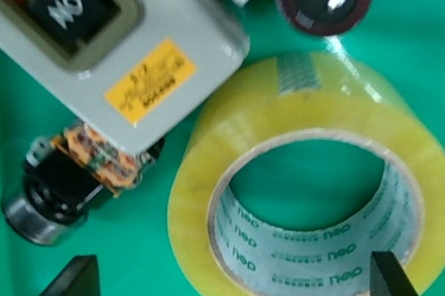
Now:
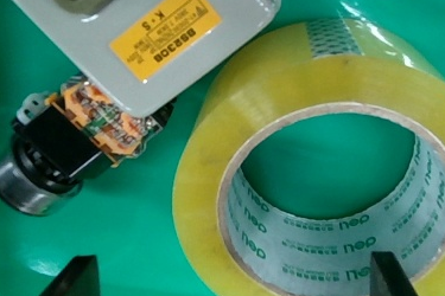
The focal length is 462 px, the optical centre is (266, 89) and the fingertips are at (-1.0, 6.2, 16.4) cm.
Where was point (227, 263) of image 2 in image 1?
[220, 276]
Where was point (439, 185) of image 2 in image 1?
[404, 194]
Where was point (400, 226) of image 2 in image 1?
[376, 233]
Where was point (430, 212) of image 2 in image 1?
[399, 219]
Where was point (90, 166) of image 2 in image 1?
[94, 198]
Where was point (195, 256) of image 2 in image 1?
[191, 272]
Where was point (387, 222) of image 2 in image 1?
[365, 229]
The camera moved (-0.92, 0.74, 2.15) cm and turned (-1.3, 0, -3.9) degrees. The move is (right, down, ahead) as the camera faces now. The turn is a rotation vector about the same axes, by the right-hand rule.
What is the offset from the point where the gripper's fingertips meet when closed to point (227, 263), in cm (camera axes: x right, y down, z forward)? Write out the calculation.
Same point in image 1: (220, 276)
Lens distortion: small
With the camera's turn undone = (220, 276) rotated by (1.3, 0, 3.9) degrees = (208, 260)
Parallax in x = 208 - 227 = -19 px
Pixels from centre = 208 - 266 = -58 px
Depth = (focal length × move right - pixels from centre × move ahead) / parallax = (462 × (-0.92) - (-58) × 2.15) / (-19) = (-425.04 - (-124.7)) / (-19) = -300.34 / (-19) = 15.8 cm
Right of the camera = (x - centre x) × depth / focal length = (227 - 266) × 15.8 / 462 = -1.3 cm
Down from the camera = (y - centre y) × depth / focal length = (263 - 89) × 15.8 / 462 = 6.0 cm
From the fingertips = (right, down, depth) - fingertips = (-1.3, 6.0, 15.8) - (-1.0, 6.2, 16.4) = (-0.3, -0.2, -0.6) cm
Between the fingers? yes
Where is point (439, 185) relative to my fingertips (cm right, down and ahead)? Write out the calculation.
Same point in image 1: (404, 194)
Lens distortion: small
With the camera's turn undone = (404, 194) rotated by (1.3, 0, 3.9) degrees = (396, 192)
Parallax in x = 396 - 439 = -43 px
Pixels from centre = 396 - 266 = 130 px
Depth = (focal length × move right - pixels from centre × move ahead) / parallax = (462 × (-0.92) - 130 × 2.15) / (-43) = (-425.04 - 279.5) / (-43) = -704.54 / (-43) = 16.4 cm
Right of the camera = (x - centre x) × depth / focal length = (439 - 266) × 16.4 / 462 = 6.1 cm
Down from the camera = (y - centre y) × depth / focal length = (185 - 89) × 16.4 / 462 = 3.4 cm
From the fingertips = (right, down, depth) - fingertips = (6.1, 3.4, 16.4) - (-1.0, 6.2, 16.4) = (7.1, -2.8, 0.0) cm
Between the fingers? no
